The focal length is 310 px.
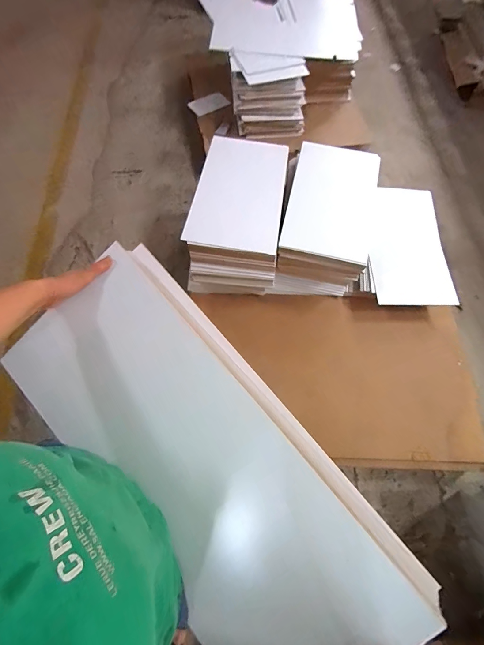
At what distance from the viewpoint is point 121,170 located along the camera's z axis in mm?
1913

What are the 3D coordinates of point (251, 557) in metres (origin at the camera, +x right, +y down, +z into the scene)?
(0.018, 0.464, 0.611)

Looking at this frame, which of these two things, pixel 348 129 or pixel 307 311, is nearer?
pixel 307 311

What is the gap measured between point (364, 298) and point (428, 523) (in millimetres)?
941

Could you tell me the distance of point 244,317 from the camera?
1.424 metres

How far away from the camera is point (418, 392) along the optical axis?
1259 mm

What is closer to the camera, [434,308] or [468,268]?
[434,308]

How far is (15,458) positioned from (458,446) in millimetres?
1387

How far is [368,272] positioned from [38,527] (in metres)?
1.295

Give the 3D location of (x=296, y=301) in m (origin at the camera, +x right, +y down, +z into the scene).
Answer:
(0.248, -0.093, 1.412)

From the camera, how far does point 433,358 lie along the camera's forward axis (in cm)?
128.3

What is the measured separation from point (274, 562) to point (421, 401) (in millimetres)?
939

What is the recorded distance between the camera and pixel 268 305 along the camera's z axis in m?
1.419

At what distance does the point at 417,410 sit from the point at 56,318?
4.205 feet

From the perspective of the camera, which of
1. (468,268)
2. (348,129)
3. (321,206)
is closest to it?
(321,206)

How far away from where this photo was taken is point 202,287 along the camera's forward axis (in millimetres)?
1354

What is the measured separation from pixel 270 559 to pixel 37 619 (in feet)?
1.784

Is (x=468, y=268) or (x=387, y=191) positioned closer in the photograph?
(x=387, y=191)

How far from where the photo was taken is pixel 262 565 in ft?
1.942

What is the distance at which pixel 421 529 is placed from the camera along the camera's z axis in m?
1.245

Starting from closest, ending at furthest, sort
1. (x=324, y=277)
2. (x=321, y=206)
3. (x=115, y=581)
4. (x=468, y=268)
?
(x=115, y=581) < (x=324, y=277) < (x=321, y=206) < (x=468, y=268)

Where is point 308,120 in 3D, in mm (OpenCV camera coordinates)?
(406, -1244, 1908)

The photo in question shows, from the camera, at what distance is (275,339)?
143.3 centimetres
